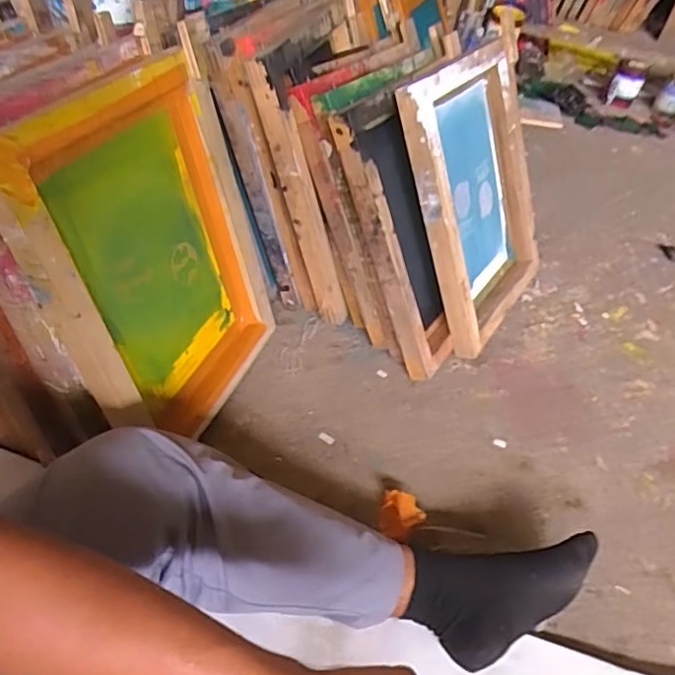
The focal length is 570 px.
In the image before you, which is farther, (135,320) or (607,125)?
(607,125)

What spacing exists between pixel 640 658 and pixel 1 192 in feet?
2.941

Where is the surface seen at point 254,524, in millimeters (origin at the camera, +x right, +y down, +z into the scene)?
(-92, 207, 617)

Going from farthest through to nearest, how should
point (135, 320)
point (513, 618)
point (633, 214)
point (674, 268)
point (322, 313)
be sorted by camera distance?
point (633, 214) > point (674, 268) > point (322, 313) > point (135, 320) > point (513, 618)

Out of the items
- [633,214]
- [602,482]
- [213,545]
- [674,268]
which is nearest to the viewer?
[213,545]

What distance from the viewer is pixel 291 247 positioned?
1.052 metres

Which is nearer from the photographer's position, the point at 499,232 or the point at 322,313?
the point at 322,313

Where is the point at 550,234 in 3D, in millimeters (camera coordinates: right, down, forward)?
(502, -244, 1383)

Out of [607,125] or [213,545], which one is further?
[607,125]

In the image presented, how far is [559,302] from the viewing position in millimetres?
1206

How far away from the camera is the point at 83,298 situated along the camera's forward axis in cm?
60.5

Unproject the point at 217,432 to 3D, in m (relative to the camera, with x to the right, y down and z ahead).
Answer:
(-0.185, 0.145, 0.858)

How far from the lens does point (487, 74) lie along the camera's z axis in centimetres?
103.2

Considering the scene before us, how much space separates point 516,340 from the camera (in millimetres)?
1108

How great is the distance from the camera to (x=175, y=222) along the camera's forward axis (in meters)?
0.783

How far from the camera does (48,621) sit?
353mm

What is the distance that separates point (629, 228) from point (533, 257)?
15.88 inches

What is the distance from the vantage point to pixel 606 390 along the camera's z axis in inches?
41.37

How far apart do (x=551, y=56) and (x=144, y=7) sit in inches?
72.84

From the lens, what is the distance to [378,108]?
2.794ft

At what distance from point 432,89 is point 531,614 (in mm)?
750

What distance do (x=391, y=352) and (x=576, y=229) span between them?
2.288 feet

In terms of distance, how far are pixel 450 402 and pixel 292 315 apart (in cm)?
33.2
